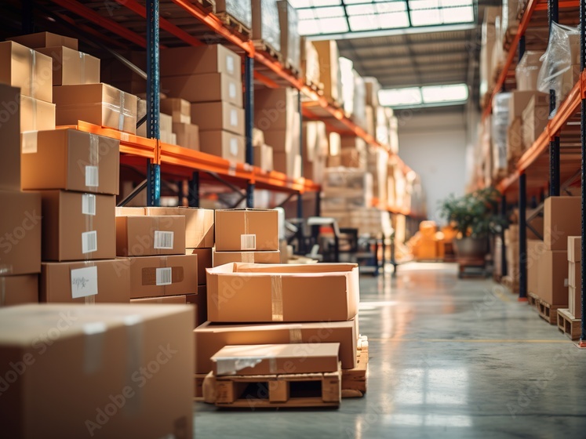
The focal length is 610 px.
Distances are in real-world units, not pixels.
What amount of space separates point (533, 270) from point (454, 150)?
21001 mm

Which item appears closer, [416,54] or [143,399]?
[143,399]

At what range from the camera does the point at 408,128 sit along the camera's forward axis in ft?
94.0

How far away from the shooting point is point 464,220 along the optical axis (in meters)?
13.7

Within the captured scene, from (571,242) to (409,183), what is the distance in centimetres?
1659

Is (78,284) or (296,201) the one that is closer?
(78,284)

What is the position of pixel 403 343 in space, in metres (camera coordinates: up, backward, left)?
(-1.14, -5.56, -1.02)

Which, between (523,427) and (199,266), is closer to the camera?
(523,427)

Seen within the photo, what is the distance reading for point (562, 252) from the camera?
6.37 metres

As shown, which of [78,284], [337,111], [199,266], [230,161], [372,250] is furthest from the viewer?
[372,250]

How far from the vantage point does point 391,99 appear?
2617 centimetres

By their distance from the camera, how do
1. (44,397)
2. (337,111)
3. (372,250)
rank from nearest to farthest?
(44,397) → (337,111) → (372,250)

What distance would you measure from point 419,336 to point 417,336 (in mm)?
15

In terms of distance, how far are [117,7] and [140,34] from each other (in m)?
0.96

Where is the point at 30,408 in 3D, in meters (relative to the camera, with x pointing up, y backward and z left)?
(-0.65, -2.17, 0.91)

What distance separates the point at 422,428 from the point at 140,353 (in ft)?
5.17

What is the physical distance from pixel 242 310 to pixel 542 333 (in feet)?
11.1

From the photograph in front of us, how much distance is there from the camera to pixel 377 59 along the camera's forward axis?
72.9ft

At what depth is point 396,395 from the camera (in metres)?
3.79

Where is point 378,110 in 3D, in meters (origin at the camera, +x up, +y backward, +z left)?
(3.02, -16.86, -2.38)

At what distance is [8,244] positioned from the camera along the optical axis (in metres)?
3.19

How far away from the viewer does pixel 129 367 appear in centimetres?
235

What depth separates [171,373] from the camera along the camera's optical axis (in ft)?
8.11
